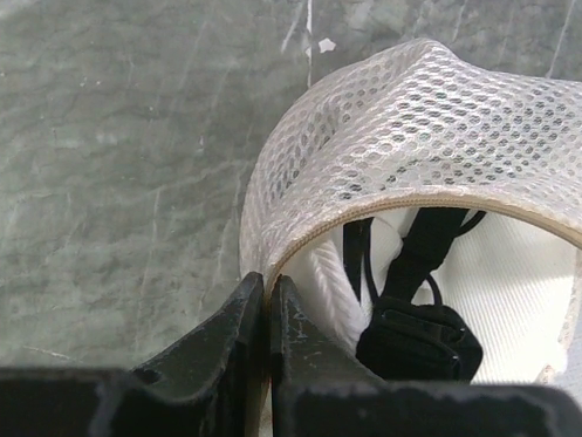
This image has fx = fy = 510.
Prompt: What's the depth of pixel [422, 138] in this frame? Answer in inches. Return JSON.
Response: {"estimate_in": 5.9}

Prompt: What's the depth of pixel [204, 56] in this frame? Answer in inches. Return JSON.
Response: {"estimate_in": 8.0}

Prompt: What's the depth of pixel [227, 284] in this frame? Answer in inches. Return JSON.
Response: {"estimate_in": 8.3}

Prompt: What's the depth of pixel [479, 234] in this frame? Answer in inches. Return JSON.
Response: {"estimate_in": 8.0}

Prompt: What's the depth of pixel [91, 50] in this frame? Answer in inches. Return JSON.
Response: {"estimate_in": 7.2}

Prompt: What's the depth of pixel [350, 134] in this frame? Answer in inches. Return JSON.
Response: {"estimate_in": 6.0}

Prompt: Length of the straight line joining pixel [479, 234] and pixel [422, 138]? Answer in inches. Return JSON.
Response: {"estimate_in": 2.8}

